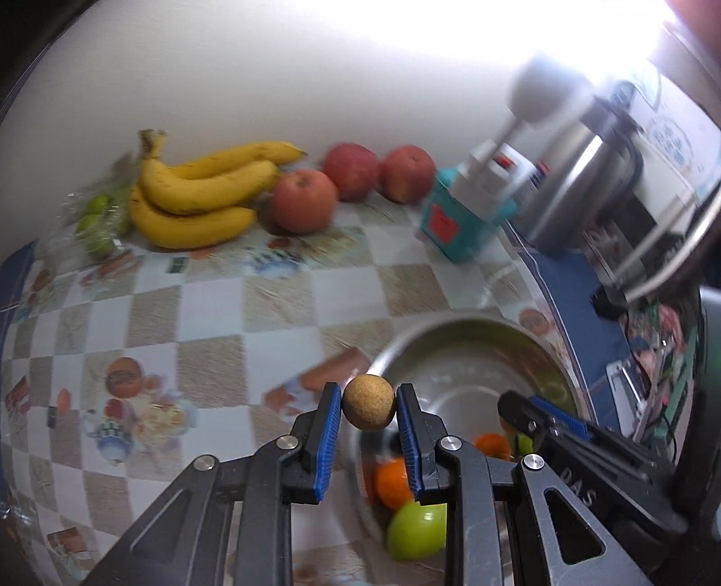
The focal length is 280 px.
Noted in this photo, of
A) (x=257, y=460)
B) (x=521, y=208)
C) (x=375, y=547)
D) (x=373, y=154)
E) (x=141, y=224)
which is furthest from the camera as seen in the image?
(x=521, y=208)

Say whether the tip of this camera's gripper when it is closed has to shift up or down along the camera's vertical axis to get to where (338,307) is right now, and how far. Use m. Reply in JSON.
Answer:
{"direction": "up", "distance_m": 0.044}

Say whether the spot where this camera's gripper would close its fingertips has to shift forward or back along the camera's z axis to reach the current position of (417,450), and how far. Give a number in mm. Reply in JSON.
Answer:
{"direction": "back", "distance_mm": 54}

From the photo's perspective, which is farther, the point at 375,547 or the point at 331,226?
the point at 331,226

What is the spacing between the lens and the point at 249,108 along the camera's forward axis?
258mm

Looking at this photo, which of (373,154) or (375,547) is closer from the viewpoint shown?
(375,547)

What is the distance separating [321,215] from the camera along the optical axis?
0.27m

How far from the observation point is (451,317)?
0.23 metres

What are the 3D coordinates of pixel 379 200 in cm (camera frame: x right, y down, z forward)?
(1.9, -15.6, 34.7)

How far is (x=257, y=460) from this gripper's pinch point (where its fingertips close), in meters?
0.07

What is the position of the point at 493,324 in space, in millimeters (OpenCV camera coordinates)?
(120, 6, 240)

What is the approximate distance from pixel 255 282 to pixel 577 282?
466mm

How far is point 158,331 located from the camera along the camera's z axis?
0.21m

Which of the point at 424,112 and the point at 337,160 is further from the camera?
the point at 424,112

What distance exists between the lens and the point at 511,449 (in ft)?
0.61

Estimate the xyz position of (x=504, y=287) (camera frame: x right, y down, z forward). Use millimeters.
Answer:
(172, -37, 309)

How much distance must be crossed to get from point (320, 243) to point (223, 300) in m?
0.12

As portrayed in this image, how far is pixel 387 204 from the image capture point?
0.34m

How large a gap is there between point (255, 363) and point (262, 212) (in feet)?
0.63

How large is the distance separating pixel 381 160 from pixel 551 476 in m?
0.42

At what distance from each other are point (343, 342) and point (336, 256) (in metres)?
0.10

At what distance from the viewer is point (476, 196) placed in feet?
0.71

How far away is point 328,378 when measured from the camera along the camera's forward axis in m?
0.22

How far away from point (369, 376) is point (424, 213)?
0.25m

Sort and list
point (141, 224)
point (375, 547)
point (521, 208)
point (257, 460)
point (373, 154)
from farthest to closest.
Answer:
point (521, 208) → point (373, 154) → point (141, 224) → point (375, 547) → point (257, 460)

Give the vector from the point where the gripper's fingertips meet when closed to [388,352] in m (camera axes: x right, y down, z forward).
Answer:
(0.018, -0.008, 0.077)

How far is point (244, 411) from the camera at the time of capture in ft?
0.65
